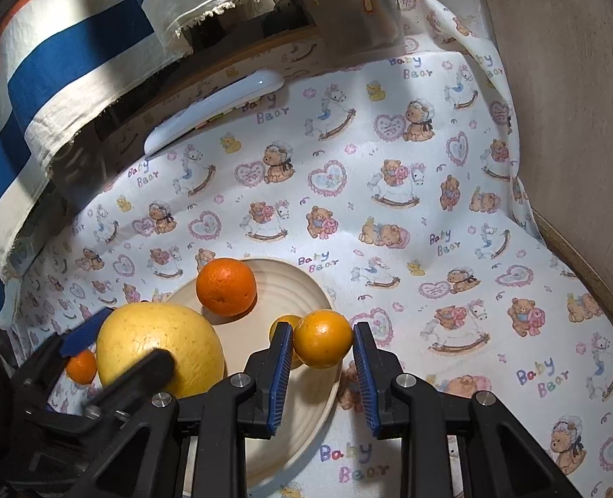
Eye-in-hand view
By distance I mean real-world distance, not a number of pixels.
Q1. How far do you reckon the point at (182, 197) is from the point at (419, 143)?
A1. The distance is about 223 mm.

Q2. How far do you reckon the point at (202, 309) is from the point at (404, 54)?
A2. The distance is about 302 mm.

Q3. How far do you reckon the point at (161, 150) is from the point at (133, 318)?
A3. The distance is about 160 mm.

